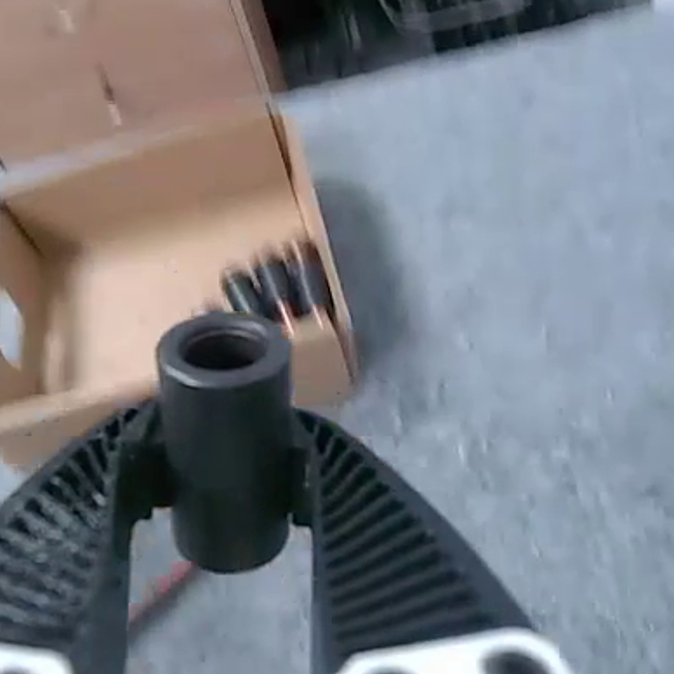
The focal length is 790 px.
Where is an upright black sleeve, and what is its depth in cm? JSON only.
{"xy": [226, 402], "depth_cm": 11.0}
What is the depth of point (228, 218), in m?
0.519
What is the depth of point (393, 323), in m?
0.429
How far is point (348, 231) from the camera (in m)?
0.479
